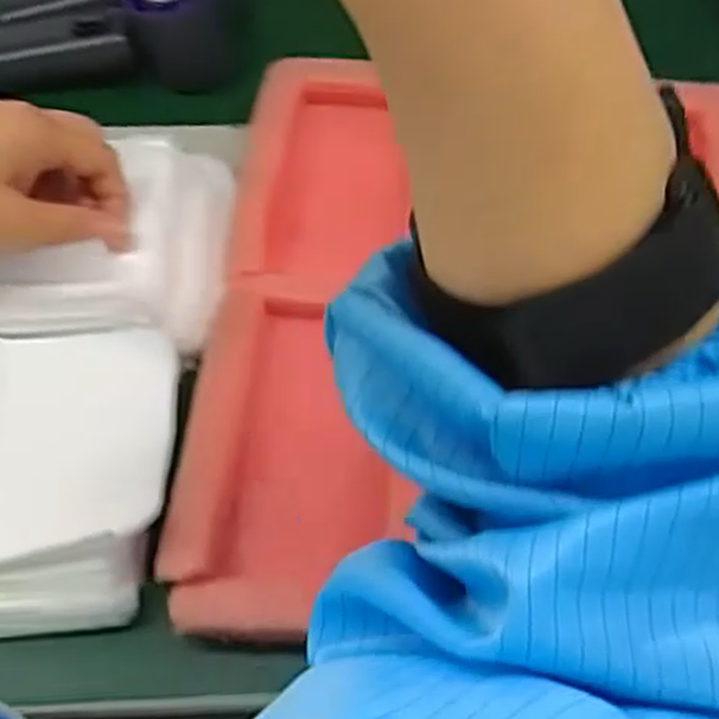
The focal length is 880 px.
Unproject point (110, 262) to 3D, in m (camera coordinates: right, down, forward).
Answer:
(-0.121, -0.046, 0.438)

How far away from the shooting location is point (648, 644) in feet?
0.57

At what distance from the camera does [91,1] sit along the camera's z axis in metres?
0.56

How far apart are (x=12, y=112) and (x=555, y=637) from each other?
35.0cm

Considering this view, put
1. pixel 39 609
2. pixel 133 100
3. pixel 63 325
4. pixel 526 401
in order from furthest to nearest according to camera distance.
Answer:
pixel 133 100
pixel 63 325
pixel 39 609
pixel 526 401

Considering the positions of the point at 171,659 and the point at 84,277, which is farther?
the point at 84,277

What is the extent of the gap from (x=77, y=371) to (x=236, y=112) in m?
0.21

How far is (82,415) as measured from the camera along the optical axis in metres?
0.41

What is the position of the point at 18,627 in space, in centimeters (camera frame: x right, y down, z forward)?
(-14.4, 11.4, 36.8)

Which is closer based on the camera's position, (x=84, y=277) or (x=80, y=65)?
(x=84, y=277)

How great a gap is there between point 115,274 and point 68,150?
6.0 cm

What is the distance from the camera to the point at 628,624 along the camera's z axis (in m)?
0.17

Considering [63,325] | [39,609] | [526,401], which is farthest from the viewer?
[63,325]

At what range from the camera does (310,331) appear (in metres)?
0.45

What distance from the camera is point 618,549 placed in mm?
169

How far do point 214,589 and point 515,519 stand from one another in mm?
210

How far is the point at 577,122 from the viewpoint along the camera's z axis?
0.517 ft

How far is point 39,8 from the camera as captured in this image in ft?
1.87

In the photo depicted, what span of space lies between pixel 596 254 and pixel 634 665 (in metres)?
0.08

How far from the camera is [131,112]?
552 millimetres

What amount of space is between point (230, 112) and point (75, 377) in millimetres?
211

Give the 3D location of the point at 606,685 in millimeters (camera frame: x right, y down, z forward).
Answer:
(51, 67, 174)
